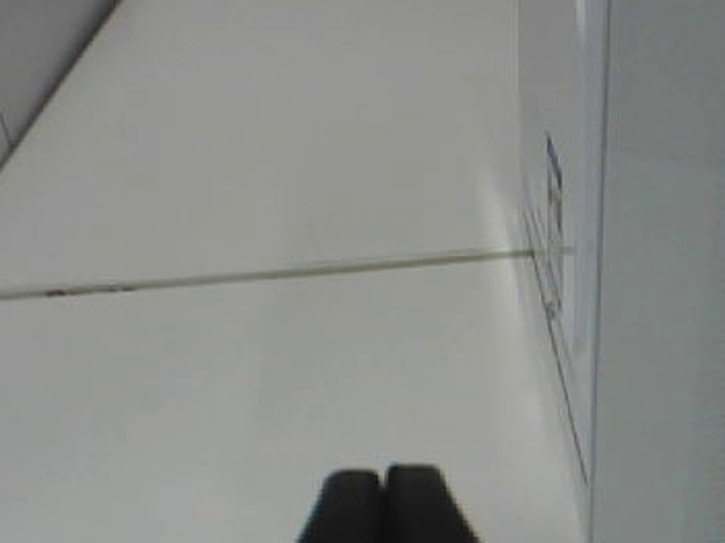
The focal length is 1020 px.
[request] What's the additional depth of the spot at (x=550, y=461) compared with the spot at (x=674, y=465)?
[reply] 13.0 cm.
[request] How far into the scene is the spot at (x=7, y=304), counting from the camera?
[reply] 58.0 cm.
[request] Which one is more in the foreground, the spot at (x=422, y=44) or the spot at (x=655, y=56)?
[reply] The spot at (x=655, y=56).
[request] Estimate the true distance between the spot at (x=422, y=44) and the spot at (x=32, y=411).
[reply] 47.4 cm.
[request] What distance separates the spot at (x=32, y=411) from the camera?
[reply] 49.4 cm.
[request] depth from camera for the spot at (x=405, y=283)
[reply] 55.3 cm.
